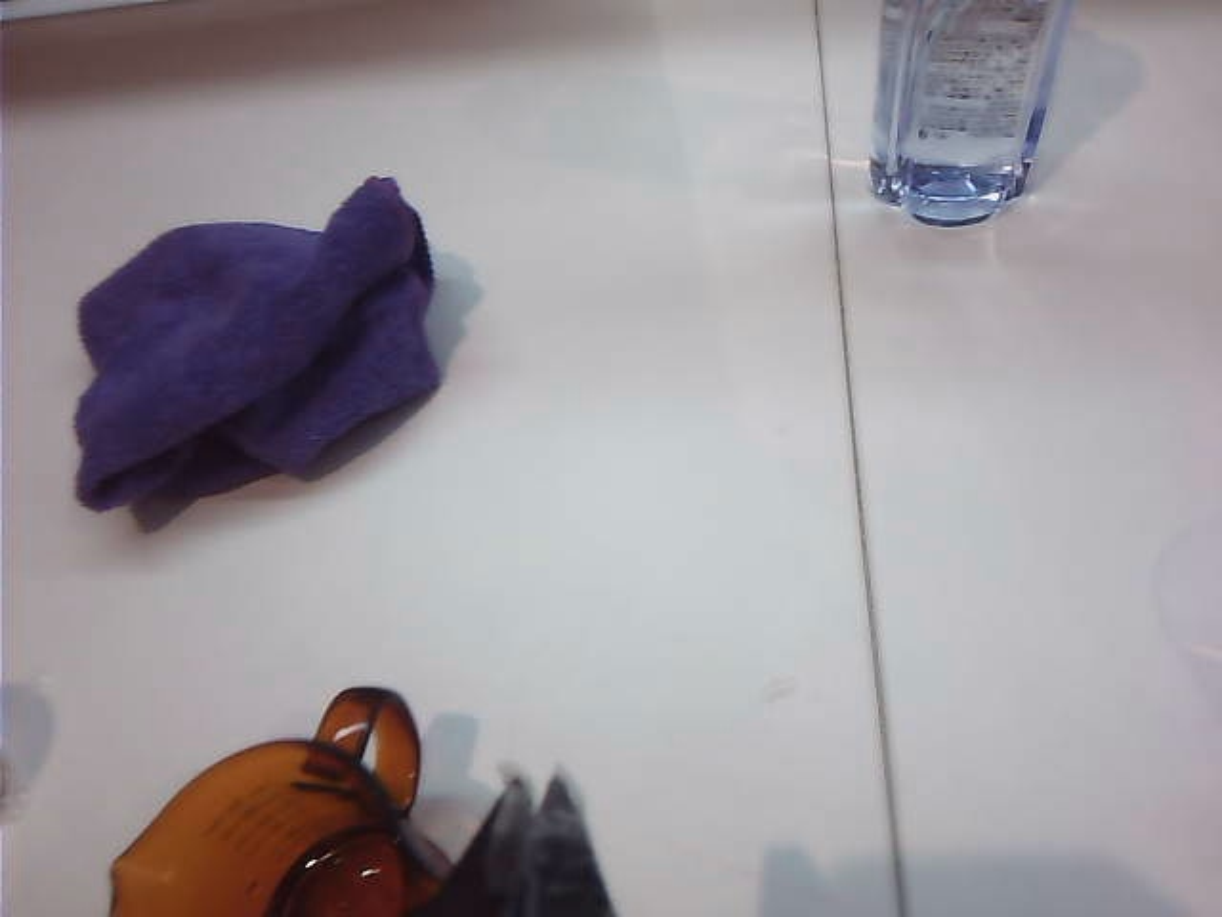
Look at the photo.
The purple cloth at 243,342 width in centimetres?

12.5 centimetres

